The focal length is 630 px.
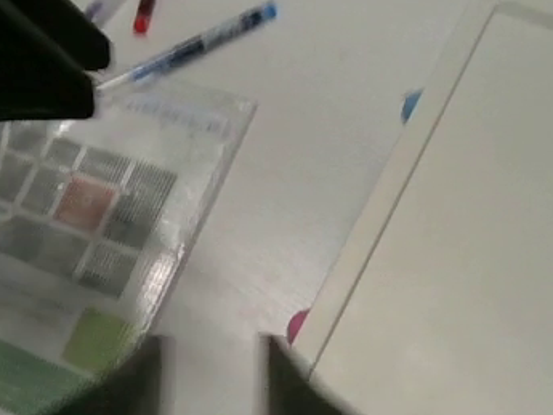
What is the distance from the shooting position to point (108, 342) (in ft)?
1.230

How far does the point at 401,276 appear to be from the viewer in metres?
0.219

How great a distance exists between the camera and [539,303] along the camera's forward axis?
0.211 meters

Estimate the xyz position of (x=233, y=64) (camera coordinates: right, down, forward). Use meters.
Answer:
(-0.031, -0.099, 0.455)

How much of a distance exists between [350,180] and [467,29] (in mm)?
164

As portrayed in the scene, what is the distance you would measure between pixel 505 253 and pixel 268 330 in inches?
7.26

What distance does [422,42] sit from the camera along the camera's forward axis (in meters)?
0.448

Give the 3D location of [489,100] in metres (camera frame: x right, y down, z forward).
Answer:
(0.079, -0.039, 0.243)

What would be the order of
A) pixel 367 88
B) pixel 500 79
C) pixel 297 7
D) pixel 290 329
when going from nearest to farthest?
pixel 500 79 → pixel 290 329 → pixel 367 88 → pixel 297 7

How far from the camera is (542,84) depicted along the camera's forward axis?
0.244 m

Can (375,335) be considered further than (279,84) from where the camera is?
No

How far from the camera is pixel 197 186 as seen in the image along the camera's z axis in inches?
16.34

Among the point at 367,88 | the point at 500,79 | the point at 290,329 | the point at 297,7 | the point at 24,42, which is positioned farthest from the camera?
the point at 297,7

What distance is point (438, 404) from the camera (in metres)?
0.200

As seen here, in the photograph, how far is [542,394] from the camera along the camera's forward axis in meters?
0.198

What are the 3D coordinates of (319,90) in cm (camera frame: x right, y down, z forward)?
(2.9, -7.8, 44.0)

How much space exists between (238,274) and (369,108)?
0.143 meters

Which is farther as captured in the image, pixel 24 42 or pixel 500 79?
pixel 500 79

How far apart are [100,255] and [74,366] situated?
0.239ft

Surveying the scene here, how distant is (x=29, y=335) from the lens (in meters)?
0.381

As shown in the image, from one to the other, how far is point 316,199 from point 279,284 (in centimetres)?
6.1

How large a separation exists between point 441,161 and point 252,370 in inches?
7.34

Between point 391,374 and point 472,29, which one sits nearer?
point 391,374
